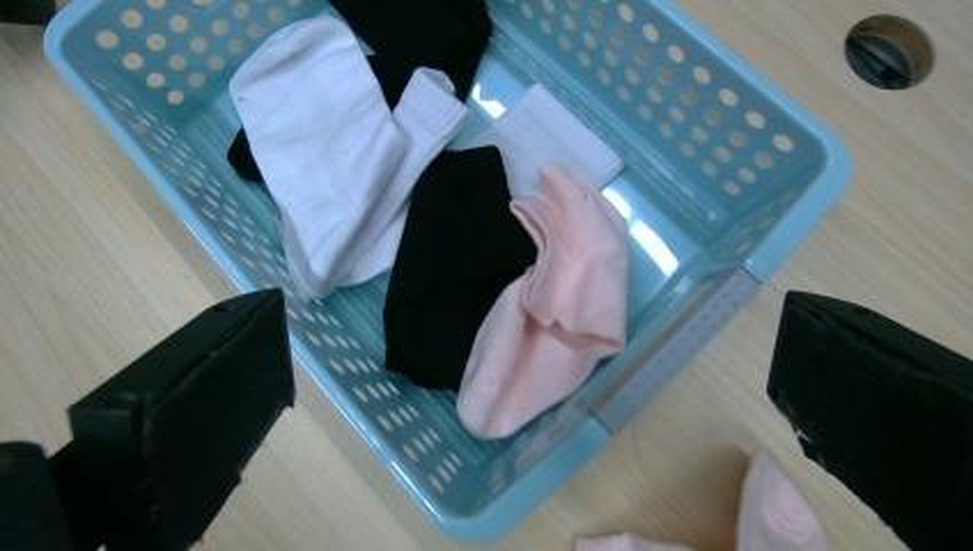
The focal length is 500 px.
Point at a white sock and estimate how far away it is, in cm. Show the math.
Position in the image: (430, 113)
Endpoints: (345, 286), (449, 79)
Span in the image = √((449 − 345)² + (286 − 79)²) = 232 px
Real span ≈ 12.4 cm
Depth = focal length × real span ÷ span in the image = 500 × 12.4 ÷ 232 = 26.7 cm
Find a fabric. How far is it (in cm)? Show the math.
Position in the image: (551, 329)
Endpoints: (526, 421), (591, 192)
Span in the image = √((591 − 526)² + (421 − 192)²) = 238 px
Real span ≈ 11.8 cm
Depth = focal length × real span ÷ span in the image = 500 × 11.8 ÷ 238 = 24.8 cm
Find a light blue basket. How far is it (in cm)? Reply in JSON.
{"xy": [728, 187], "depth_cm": 25.4}
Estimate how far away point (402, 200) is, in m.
0.26
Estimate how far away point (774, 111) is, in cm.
20.1
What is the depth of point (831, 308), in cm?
7.8
